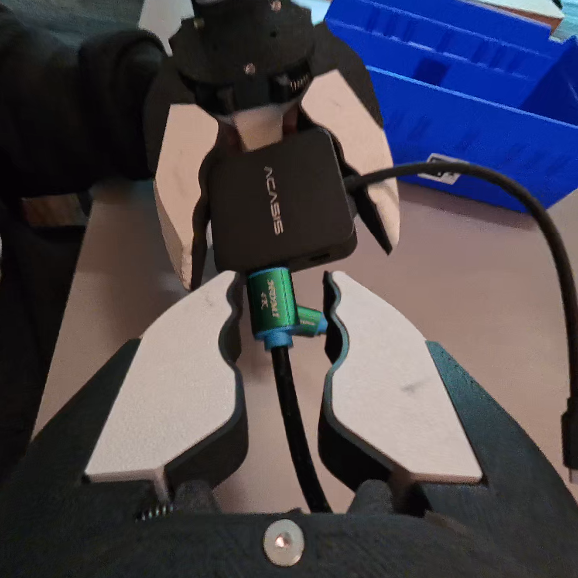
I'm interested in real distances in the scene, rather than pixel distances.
1. How far would I have to move to get from point (390, 458) to point (213, 336) in a straight line? Round it.
5 cm
2. How far would I have to move to get from point (204, 172) to point (199, 380) in a straight line?
[A] 6 cm [B] 12 cm [C] 23 cm [D] 47 cm
B
3. How far would I have to move to get from point (104, 178) to point (406, 134) in a straight line?
[A] 39 cm [B] 27 cm
B
4. Of point (204, 172) and point (390, 458), which sits deeper in the scene?
[A] point (204, 172) [B] point (390, 458)
A
5. Is point (104, 178) farther from the camera than point (213, 336), or is it the other way around?
[A] point (104, 178) [B] point (213, 336)
A
6. What depth does the camera see point (406, 134) at?
[A] 61 cm [B] 33 cm
B
7. Could you estimate how far point (199, 380) is from the camera?
[A] 8 cm [B] 13 cm
A
8. Range to point (496, 451)?
[A] 4 cm [B] 2 cm [C] 7 cm [D] 12 cm
C
